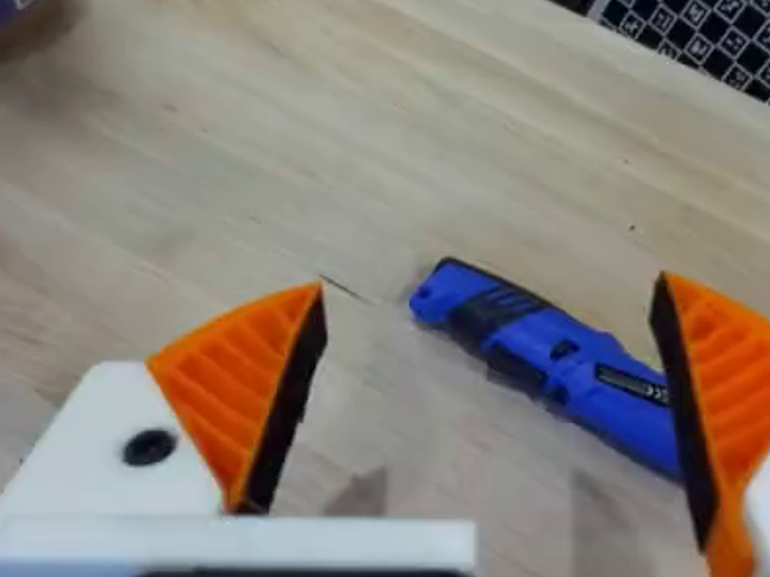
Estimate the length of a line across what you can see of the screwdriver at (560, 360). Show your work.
Physical size ≈ 5.2 cm
Endpoints: (537, 400), (583, 323)
Apparent size = √((583 - 537)² + (400 - 323)²) = 90 px
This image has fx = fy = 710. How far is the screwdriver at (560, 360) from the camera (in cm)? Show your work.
Depth = focal length · physical size / apparent size = 710 · 5.2 / 90 = 41.0 cm
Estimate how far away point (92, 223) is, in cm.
43.1
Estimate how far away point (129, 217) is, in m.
0.436
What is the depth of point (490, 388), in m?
0.417
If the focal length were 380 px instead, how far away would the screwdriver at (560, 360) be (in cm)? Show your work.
Depth = focal length · physical size / apparent size = 380 · 5.2 / 90 = 22.0 cm
